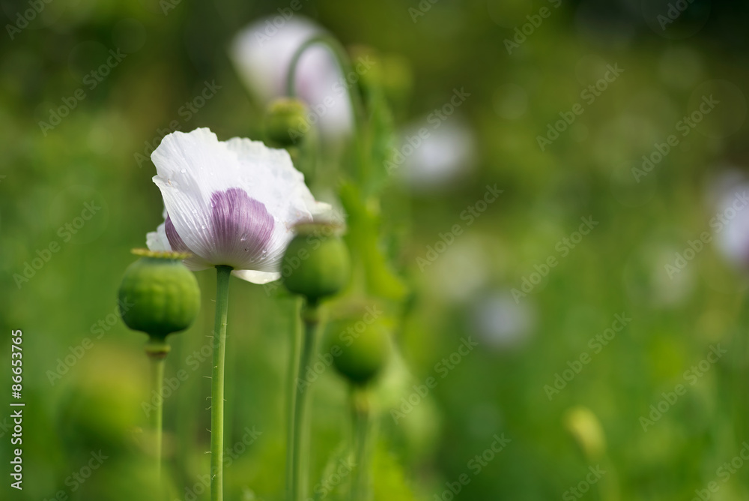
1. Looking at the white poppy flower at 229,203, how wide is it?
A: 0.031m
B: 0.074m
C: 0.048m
B
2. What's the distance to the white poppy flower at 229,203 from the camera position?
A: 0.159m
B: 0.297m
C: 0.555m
C
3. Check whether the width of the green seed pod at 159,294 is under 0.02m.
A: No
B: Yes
A
